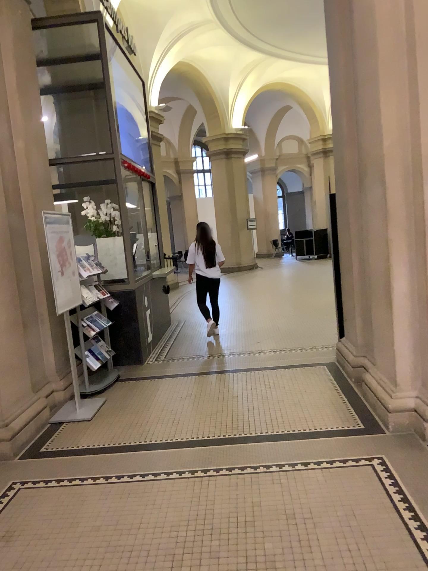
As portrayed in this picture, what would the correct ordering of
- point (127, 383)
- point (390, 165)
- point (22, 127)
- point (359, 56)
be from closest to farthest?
point (390, 165) < point (359, 56) < point (22, 127) < point (127, 383)

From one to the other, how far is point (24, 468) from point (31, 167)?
2.63 m

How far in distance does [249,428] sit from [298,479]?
810 millimetres

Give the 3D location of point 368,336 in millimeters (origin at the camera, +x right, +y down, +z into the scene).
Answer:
(1345, 466, 4168)

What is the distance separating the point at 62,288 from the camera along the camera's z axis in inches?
163

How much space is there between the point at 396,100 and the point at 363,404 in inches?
91.4

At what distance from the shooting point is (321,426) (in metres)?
3.52

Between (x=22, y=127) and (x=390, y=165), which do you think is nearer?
(x=390, y=165)

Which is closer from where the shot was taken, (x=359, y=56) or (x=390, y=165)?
(x=390, y=165)

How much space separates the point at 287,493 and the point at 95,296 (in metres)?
2.89

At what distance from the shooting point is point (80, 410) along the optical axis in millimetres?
4270

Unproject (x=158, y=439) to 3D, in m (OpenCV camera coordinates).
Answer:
(-0.43, 1.17, 3.57)

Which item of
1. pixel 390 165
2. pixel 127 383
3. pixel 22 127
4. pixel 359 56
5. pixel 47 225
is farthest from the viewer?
pixel 127 383

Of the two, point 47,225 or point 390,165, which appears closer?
point 390,165

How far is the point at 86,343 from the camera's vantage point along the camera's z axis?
4676 millimetres

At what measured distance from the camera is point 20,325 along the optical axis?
4.01 m

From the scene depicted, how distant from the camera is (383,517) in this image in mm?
2410

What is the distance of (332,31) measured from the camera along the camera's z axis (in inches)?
175

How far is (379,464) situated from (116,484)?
1.64 m

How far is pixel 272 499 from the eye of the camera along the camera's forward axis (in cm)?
265

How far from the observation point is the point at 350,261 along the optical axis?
4.53m

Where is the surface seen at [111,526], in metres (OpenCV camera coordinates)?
(-0.55, 1.30, 2.54)

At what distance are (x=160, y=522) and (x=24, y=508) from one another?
0.87m
